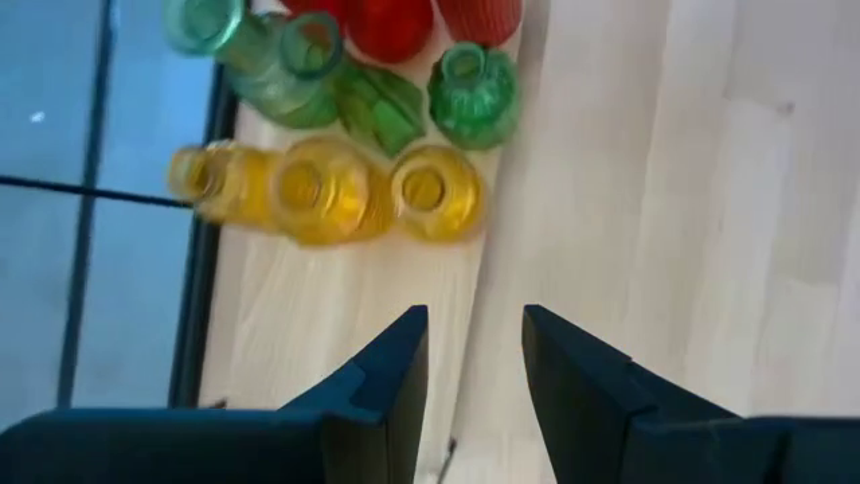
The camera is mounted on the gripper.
With the ribbed pink vase at (476, 22) as the reference, is the yellow vase at (437, 182) down or up on screen?
Answer:
down
Considering only down and up in the image, which one brings the gripper closer to the small round green vase at (473, 88)?
Answer:
up
Which way should the gripper move sideways to line up with the ribbed pink vase at (476, 22), left or right?
Answer:
right
